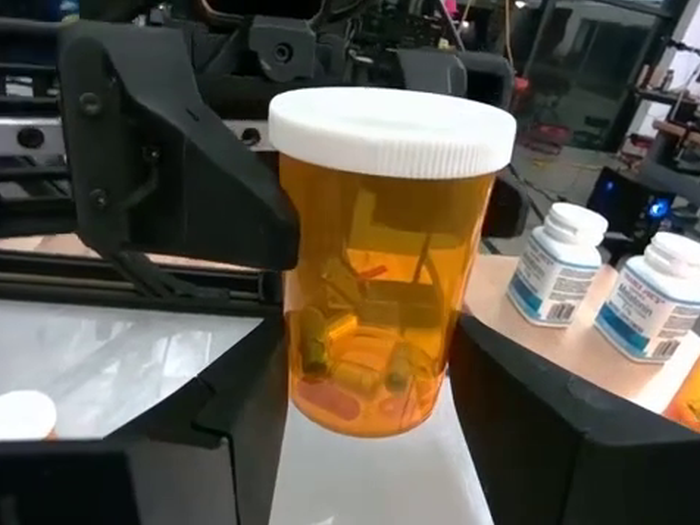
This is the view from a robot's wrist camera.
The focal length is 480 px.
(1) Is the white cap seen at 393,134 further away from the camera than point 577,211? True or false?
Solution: False
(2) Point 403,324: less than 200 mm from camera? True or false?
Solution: True
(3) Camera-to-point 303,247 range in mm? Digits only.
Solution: 96
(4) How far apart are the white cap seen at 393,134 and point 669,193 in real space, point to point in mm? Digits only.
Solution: 3917
